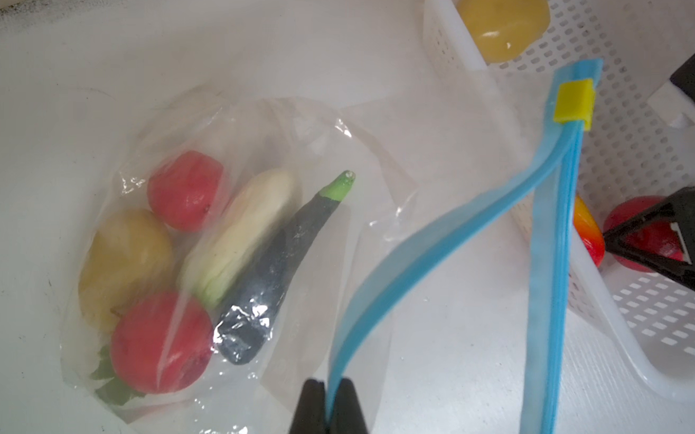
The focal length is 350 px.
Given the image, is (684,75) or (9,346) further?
(9,346)

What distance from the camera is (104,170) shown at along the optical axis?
301mm

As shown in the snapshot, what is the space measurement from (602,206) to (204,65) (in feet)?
1.305

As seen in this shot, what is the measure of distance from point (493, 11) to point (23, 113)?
42.1cm

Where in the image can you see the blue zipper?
(552, 266)

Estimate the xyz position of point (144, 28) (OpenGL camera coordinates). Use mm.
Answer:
(-193, 168, -317)

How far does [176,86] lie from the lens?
0.315 meters

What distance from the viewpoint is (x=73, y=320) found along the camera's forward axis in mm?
286

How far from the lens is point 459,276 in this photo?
1.091 ft

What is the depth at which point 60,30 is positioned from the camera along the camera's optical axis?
0.308 metres

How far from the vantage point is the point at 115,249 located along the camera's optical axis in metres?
0.247

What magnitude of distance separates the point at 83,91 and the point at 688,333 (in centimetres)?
51.9

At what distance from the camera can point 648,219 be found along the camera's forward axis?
0.931 feet

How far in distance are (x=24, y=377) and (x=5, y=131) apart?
198mm

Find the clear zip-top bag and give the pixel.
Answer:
[305,129]

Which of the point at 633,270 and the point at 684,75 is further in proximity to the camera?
the point at 633,270

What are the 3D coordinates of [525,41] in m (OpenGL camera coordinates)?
(0.156, 0.145, -0.313)

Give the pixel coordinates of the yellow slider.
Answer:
[572,102]

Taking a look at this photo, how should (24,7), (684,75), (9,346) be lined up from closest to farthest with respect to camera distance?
(684,75)
(9,346)
(24,7)

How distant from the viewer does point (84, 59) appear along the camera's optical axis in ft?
1.010
